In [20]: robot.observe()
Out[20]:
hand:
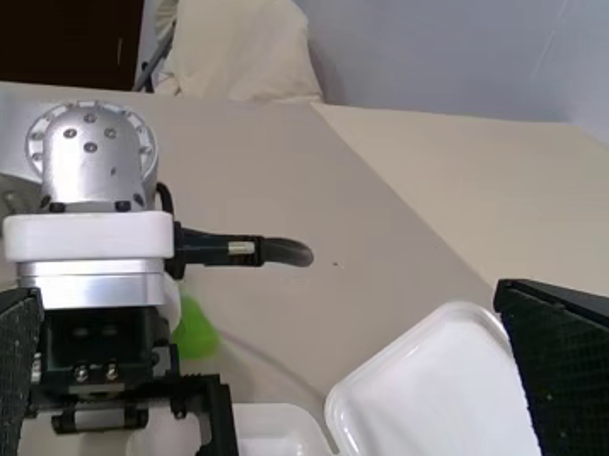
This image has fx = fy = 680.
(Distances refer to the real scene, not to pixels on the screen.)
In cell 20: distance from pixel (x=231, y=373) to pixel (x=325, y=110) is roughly forty-five centimetres
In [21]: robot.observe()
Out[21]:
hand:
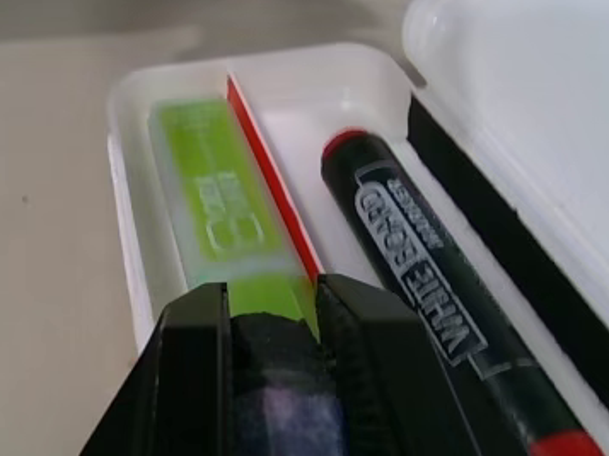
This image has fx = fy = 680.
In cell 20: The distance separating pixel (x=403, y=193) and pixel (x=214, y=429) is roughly forty centimetres.
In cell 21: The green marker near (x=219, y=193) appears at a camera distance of seventeen centimetres.
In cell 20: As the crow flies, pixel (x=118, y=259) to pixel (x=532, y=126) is seventy-four centimetres.
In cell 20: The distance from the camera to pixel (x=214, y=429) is twenty-two centimetres.
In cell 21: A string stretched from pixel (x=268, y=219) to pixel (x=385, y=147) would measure four centimetres.
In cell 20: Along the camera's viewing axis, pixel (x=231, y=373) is thirty-four centimetres out.
